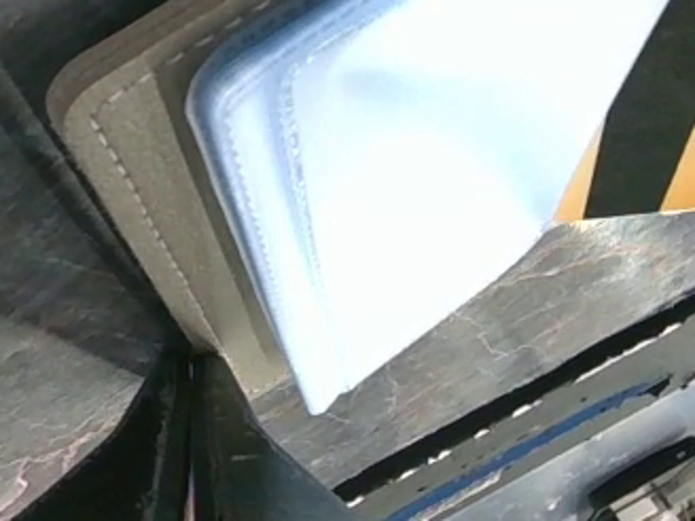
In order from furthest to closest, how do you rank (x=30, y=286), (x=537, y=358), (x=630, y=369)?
(x=630, y=369) → (x=537, y=358) → (x=30, y=286)

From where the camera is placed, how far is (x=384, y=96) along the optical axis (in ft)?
0.312

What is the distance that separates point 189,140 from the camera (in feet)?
0.295

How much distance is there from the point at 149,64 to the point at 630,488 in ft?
2.029

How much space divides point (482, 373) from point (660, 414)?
26.4 cm

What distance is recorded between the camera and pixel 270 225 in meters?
0.101

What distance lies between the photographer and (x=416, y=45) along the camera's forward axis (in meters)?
0.092

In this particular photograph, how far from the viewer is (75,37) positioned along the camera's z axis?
0.078m

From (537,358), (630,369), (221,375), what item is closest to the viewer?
(221,375)

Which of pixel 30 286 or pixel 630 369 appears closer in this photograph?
pixel 30 286

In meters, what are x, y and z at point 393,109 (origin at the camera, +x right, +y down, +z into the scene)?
(0.004, -0.016, 0.098)

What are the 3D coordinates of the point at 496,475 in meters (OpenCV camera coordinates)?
(0.060, 0.089, 0.397)

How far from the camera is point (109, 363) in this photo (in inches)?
5.31

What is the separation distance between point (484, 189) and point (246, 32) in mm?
56

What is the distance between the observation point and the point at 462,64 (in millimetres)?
100

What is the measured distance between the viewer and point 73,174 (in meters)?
0.094

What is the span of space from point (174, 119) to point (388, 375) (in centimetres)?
13.4

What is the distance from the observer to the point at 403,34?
89 millimetres

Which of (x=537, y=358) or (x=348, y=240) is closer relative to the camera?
(x=348, y=240)

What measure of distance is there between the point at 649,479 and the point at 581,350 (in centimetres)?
38.8

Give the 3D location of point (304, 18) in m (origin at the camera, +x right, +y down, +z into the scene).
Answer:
(-0.004, -0.021, 0.081)

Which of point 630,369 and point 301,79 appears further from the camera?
point 630,369

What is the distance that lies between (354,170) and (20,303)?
0.044 m
